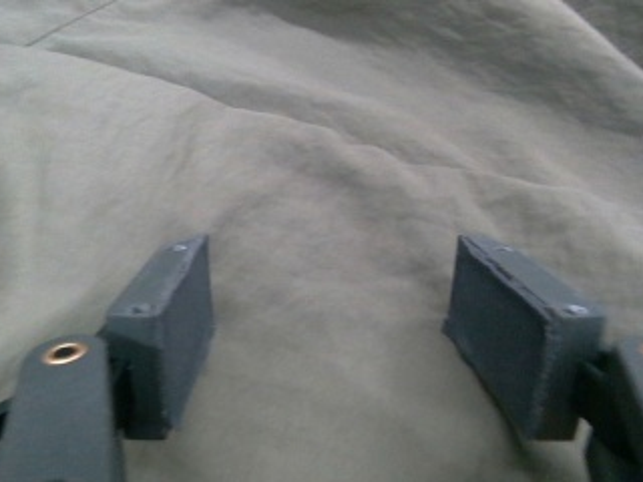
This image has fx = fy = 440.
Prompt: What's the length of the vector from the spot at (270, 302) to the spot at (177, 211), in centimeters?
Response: It's about 3.8 centimetres.

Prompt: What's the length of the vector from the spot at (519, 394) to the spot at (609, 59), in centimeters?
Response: It's about 11.4 centimetres.

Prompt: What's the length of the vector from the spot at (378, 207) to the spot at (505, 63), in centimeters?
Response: It's about 6.5 centimetres.

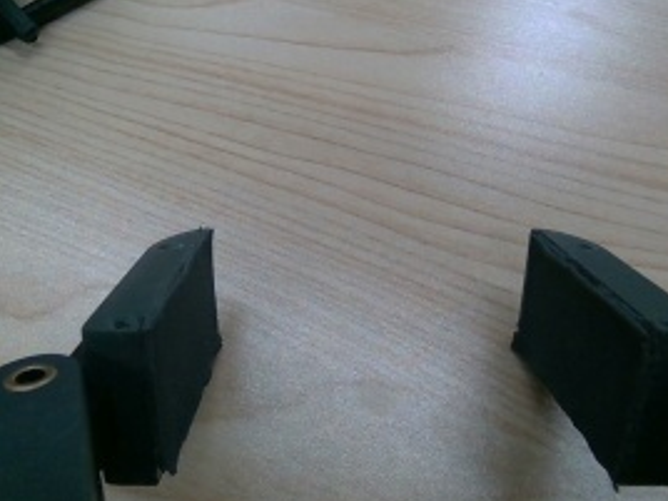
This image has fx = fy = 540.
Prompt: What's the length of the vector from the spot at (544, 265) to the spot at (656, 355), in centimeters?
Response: It's about 2.4 centimetres.

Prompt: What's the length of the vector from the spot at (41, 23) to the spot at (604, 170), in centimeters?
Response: It's about 16.0 centimetres.

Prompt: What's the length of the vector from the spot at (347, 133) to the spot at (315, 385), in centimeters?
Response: It's about 6.4 centimetres.

